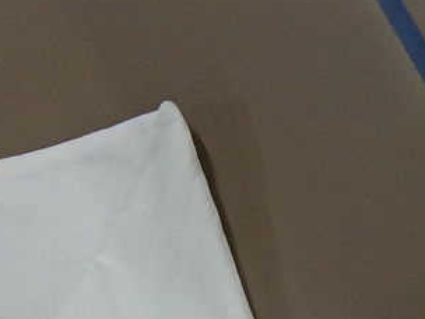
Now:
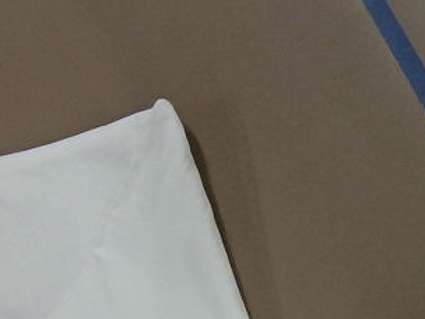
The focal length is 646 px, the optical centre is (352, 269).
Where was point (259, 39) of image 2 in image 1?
[268, 40]
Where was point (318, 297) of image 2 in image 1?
[330, 308]
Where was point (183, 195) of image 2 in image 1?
[189, 201]
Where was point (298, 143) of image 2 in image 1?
[309, 148]
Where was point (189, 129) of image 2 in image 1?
[195, 132]
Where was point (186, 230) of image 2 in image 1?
[192, 237]
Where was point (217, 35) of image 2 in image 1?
[224, 35]
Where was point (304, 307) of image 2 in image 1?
[315, 318]
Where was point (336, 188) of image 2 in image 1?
[349, 194]
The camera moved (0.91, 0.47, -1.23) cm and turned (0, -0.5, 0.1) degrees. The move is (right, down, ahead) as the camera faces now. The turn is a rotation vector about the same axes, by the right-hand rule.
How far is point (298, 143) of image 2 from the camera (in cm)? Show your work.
Match in image 1: (309, 148)
Lens distortion: small
Corrected for the turn = (309, 148) rotated by (0, 0.5, -0.1) degrees = (314, 148)
Disparity in x = 314 - 298 = 16 px
Pixels from centre = 314 - 352 = -38 px
Depth = (focal length × move right - pixels from centre × move ahead) / disparity = (646 × 0.91 - (-38) × (-1.23)) / 16 = (587.86 - 46.74) / 16 = 541.12 / 16 = 33.8 cm
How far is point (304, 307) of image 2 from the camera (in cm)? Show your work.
Match in image 1: (315, 318)
Lens distortion: small
Corrected for the turn = (315, 318) rotated by (0, 0.5, -0.1) degrees = (321, 318)
Disparity in x = 321 - 304 = 17 px
Pixels from centre = 321 - 352 = -31 px
Depth = (focal length × move right - pixels from centre × move ahead) / disparity = (646 × 0.91 - (-31) × (-1.23)) / 17 = (587.86 - 38.13) / 17 = 549.73 / 17 = 32.3 cm
